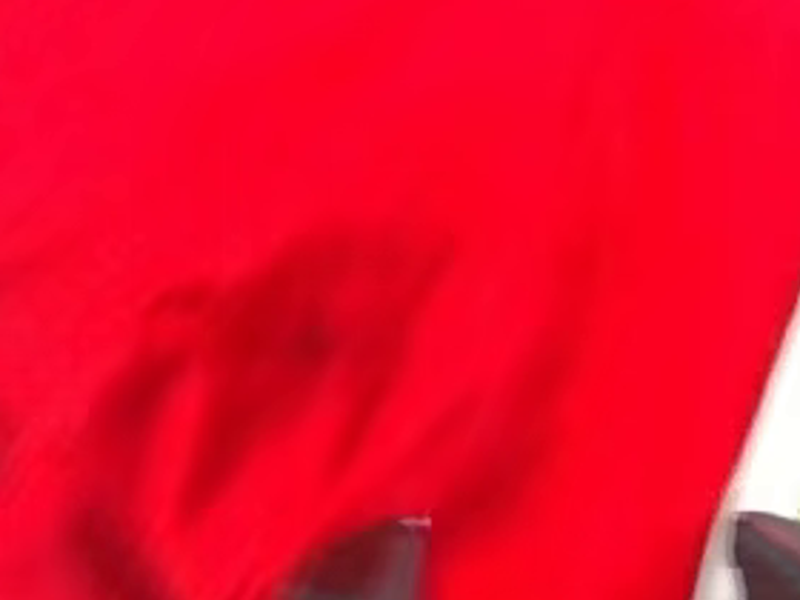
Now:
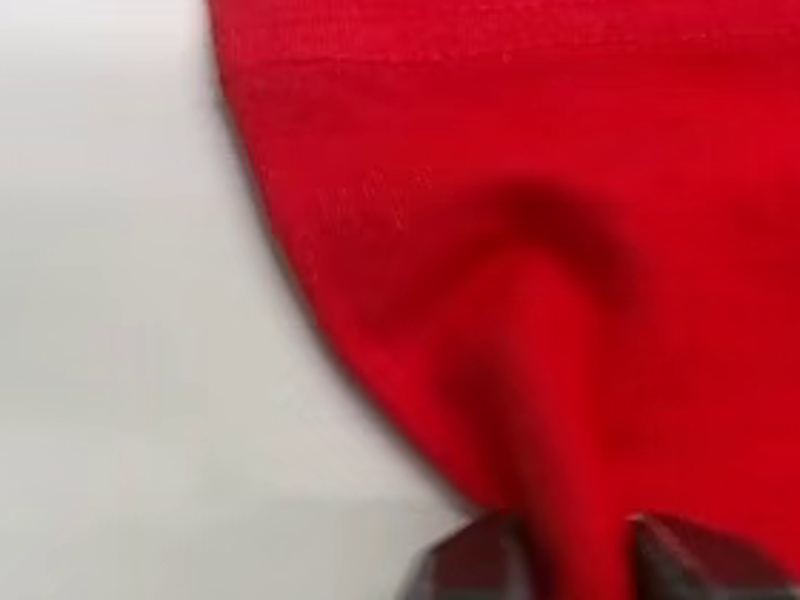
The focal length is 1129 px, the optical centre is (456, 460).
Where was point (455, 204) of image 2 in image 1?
out of view
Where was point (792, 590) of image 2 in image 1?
on the gripper
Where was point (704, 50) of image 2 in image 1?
out of view
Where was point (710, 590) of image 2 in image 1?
on the gripper
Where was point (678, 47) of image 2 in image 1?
out of view
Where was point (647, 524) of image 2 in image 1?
on the gripper
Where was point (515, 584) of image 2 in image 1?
on the gripper
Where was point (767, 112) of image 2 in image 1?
out of view
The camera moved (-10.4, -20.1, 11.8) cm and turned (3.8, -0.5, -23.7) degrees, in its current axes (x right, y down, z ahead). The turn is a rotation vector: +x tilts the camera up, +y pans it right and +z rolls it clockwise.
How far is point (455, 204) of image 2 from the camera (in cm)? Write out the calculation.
In image 1: out of view, so can't triangulate
Depth by eye ≈ 11.2 cm
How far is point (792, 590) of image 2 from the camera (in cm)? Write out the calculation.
In image 1: it moves with the camera, so can't triangulate
Depth by eye ≈ 7.2 cm
